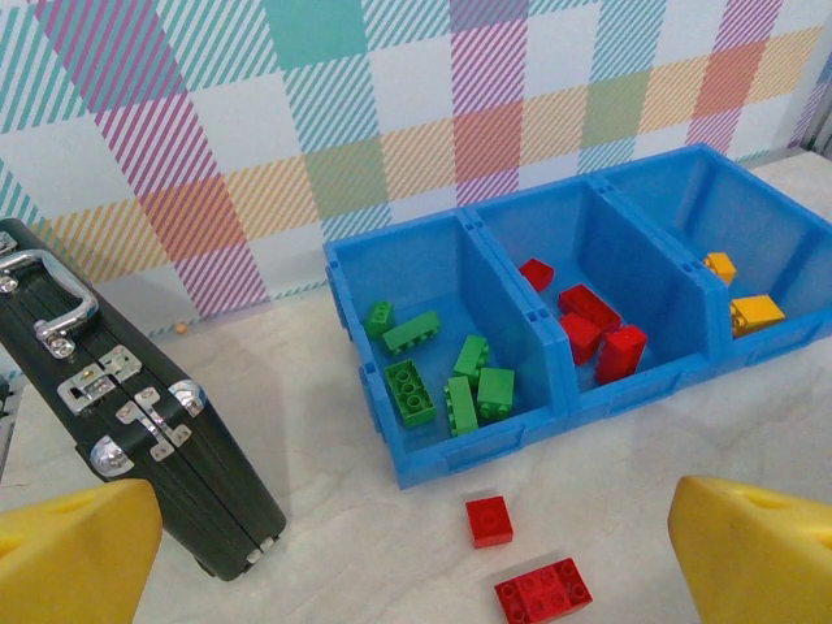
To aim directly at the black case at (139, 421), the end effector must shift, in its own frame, down.
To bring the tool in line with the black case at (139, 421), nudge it left.
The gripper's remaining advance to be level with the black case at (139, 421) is 147 millimetres.
